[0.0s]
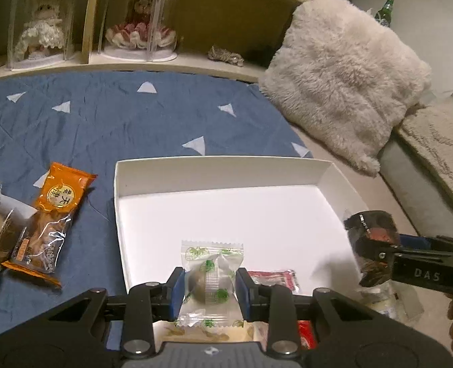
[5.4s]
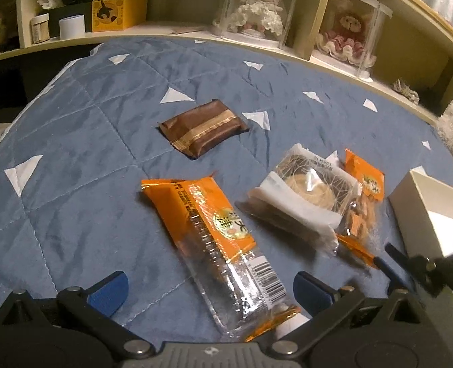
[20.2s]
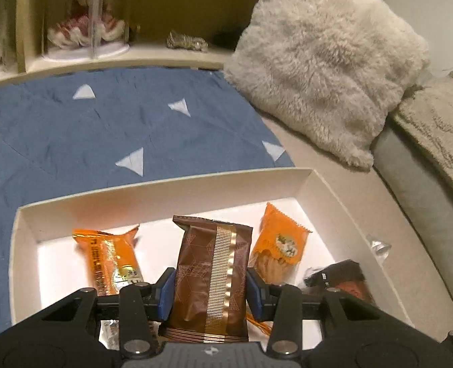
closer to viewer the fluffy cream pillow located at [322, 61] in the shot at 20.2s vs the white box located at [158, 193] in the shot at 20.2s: white box
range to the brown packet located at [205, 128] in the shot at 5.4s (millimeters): 238
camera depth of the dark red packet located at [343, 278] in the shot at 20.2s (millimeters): 210
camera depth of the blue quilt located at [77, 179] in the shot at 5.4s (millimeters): 173
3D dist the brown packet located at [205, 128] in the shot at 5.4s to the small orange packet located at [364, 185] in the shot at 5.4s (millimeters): 169
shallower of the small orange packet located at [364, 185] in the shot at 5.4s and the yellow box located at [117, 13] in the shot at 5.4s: small orange packet
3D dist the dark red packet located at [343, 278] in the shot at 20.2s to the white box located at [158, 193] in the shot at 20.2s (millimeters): 190
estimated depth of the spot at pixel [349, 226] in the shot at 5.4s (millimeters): 192
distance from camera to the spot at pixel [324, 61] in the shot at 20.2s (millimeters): 370
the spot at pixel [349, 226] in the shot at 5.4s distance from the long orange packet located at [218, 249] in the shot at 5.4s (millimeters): 120
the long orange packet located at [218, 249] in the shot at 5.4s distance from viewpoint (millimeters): 143
